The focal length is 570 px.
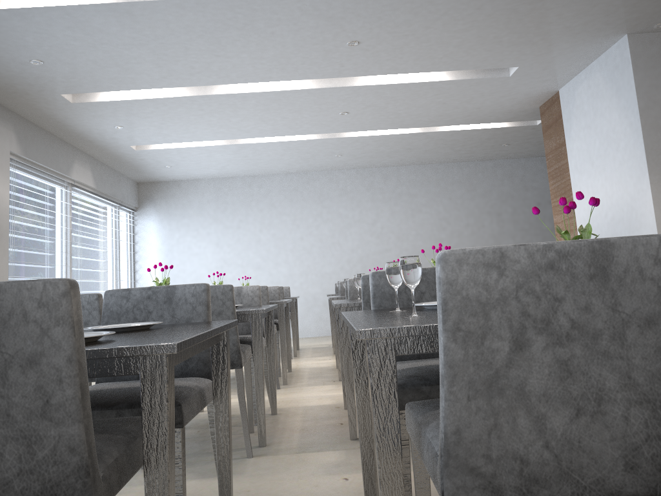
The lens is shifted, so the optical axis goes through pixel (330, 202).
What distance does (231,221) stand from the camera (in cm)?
872

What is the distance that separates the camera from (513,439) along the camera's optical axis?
85 cm

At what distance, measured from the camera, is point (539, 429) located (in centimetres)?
85

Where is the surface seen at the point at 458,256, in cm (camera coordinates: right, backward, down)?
(20, -87, 8)

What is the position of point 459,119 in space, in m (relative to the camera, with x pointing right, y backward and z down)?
(1.47, -6.50, -0.96)

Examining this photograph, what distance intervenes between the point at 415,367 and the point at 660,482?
89cm

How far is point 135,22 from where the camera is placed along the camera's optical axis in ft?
12.2

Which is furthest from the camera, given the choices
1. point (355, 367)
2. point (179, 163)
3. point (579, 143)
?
point (179, 163)

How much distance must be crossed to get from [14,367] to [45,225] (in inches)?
226

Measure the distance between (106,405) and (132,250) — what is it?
24.6 feet

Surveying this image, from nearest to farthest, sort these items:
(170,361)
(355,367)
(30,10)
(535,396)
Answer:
(535,396)
(170,361)
(355,367)
(30,10)

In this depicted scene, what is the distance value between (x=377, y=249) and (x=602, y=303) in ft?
25.8

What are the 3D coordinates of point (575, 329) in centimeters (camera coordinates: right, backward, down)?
(37, -86, 19)

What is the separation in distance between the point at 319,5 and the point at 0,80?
2.68 m

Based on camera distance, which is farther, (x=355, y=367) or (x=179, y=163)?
(x=179, y=163)

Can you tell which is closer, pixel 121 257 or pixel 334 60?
pixel 334 60

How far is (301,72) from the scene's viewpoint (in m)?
4.77

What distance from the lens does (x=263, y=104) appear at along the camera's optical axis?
18.1ft

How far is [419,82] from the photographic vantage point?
17.1 feet

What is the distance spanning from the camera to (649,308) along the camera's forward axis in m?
0.85

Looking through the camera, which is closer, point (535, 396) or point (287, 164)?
point (535, 396)

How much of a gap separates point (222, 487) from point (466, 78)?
4331 millimetres

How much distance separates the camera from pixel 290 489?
6.79ft
